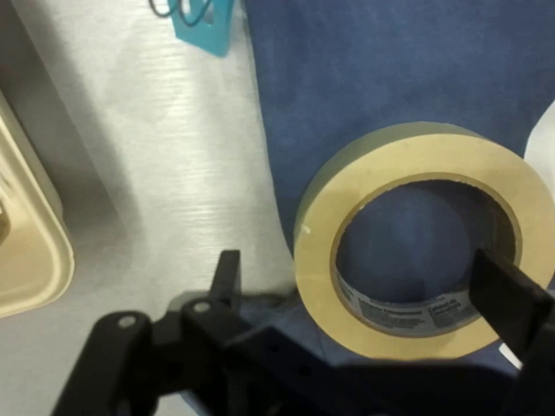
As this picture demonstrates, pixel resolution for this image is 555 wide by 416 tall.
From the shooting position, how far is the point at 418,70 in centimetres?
18.1

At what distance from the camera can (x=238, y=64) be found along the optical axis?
187 mm

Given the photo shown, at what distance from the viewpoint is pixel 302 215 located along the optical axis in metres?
0.192

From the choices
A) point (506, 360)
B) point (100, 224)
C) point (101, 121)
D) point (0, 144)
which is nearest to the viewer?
point (0, 144)

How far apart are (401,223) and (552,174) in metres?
0.069

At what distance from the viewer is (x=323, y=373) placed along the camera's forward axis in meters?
0.085

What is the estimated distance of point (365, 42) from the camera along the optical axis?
0.178m

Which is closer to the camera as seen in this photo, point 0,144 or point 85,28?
point 0,144

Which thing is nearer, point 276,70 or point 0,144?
point 0,144

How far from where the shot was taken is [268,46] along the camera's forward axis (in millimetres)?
181

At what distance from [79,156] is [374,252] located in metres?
0.152

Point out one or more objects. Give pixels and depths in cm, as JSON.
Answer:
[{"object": "masking tape roll", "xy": [316, 278], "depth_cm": 19.7}]

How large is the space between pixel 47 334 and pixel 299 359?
0.214 meters

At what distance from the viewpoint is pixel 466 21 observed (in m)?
0.173

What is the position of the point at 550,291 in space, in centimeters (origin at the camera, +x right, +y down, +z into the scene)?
(13.8, 4.2, 21.8)

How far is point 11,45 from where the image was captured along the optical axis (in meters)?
0.186

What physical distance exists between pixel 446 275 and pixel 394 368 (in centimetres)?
13.8

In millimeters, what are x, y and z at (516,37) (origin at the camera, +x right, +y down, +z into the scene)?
(96, -69, 174)
